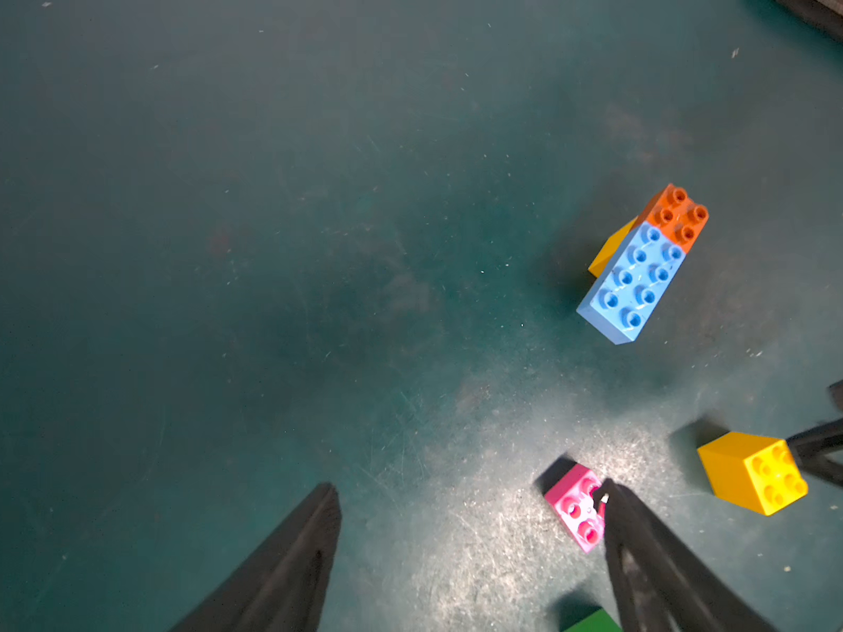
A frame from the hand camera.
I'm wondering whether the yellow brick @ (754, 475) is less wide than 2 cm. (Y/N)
N
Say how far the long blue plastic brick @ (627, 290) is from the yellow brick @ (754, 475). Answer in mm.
around 131 mm
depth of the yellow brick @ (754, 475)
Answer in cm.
around 20.9 cm
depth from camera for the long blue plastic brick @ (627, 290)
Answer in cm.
around 19.6 cm
